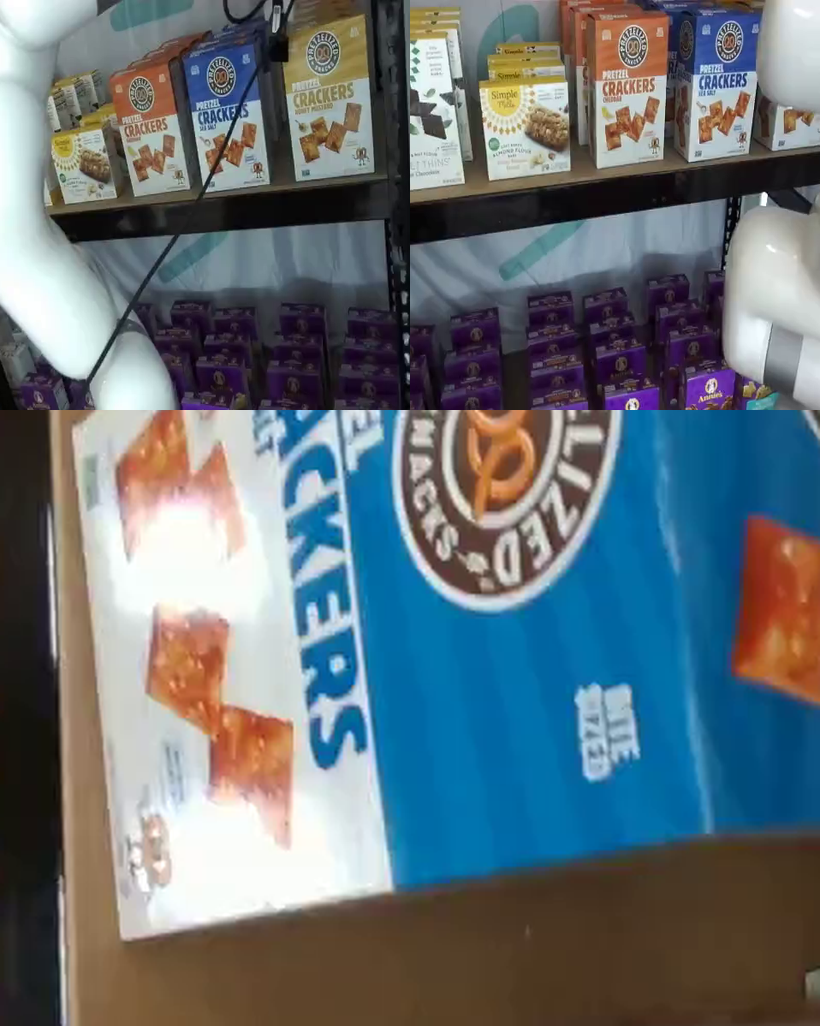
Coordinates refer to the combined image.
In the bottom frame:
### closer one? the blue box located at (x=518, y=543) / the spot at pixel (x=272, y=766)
blue box located at (x=518, y=543)

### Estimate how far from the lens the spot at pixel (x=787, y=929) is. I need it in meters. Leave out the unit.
0.473

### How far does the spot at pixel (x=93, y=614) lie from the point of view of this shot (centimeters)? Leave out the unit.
34.2

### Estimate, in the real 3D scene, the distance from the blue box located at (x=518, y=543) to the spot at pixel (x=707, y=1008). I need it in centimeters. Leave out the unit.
29.1

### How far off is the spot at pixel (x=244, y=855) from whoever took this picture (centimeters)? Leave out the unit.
27.3

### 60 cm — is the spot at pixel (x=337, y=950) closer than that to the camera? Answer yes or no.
yes

